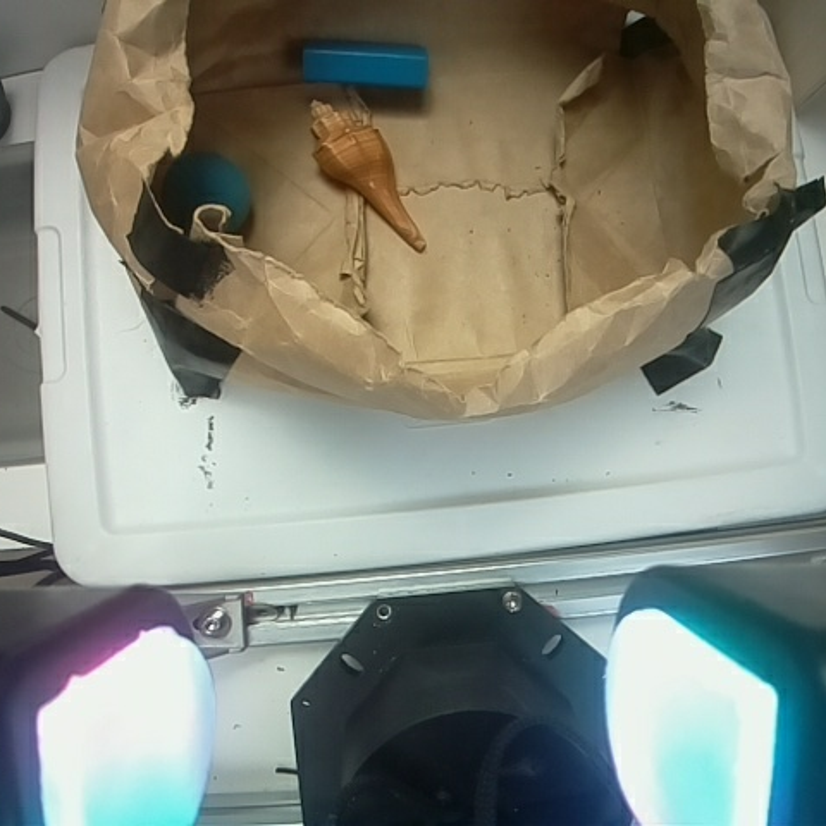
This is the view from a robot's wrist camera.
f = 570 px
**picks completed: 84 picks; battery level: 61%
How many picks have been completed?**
84 picks have been completed.

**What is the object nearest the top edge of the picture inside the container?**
It is a blue rectangular block.

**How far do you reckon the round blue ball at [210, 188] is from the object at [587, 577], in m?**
0.266 metres

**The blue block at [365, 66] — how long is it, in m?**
0.063 metres

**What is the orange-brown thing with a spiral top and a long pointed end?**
It is a seashell.

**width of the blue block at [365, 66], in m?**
0.022 metres

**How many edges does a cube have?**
Twelve edges

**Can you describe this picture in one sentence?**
An open brown paper bag holding a few small objects sits on a white plastic surface, with a robot gripper's glowing fingers at the bottom of the view.

